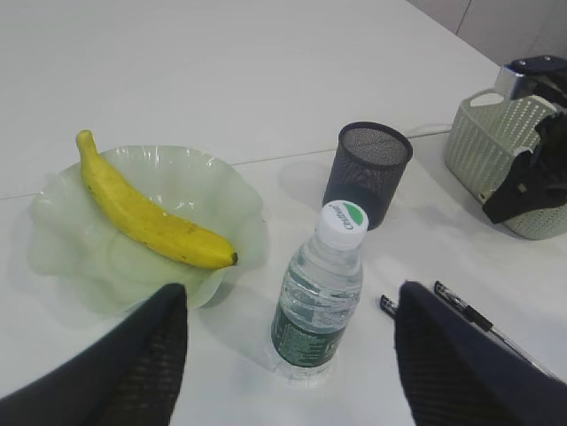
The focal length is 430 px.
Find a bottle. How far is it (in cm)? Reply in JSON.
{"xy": [322, 286], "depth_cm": 30.0}
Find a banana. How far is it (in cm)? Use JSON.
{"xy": [168, 234], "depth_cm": 42.8}
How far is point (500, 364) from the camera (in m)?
0.078
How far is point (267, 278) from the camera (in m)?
0.454
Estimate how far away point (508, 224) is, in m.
0.558
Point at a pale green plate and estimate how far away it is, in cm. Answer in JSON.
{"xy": [111, 271], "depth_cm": 42.9}
